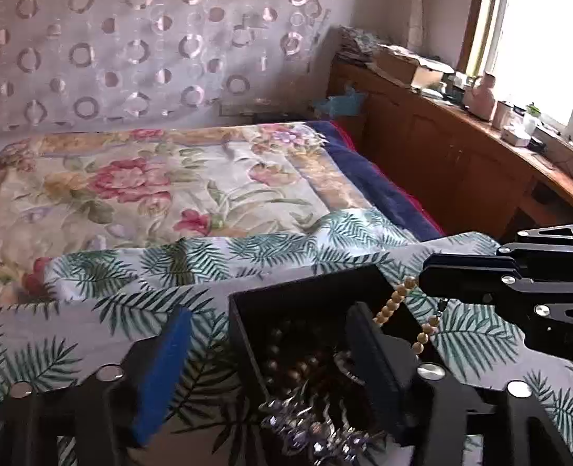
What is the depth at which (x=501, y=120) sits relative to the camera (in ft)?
4.042

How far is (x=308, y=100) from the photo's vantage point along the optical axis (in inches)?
81.30

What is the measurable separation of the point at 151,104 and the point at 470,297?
1.943 metres

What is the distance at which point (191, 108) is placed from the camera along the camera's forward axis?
180.6cm

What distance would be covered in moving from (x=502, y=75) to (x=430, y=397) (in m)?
2.109

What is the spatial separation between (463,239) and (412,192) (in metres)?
1.293

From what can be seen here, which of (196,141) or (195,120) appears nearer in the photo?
(196,141)

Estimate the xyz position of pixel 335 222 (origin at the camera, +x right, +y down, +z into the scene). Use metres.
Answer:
(0.124, -0.027, 0.818)

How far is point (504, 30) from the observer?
131.9 centimetres

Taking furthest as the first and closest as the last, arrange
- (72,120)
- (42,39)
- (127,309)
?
1. (72,120)
2. (42,39)
3. (127,309)

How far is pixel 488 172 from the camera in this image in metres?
1.180

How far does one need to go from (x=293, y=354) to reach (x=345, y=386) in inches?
1.89

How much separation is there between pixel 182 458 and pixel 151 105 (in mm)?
1907

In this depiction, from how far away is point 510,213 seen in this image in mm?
1113

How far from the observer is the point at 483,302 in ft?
0.441

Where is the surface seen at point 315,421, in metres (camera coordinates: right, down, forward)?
(0.017, 0.101, 0.152)

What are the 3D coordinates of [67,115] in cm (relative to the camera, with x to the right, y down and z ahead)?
(-125.7, -68.0, 145.8)

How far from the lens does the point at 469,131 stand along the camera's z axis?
4.007 feet

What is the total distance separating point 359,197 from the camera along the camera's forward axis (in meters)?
1.008

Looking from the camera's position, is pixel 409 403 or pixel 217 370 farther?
pixel 217 370

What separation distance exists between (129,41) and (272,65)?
881 millimetres

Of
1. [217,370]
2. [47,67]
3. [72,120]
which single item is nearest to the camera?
[217,370]

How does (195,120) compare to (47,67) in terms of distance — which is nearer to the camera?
(47,67)
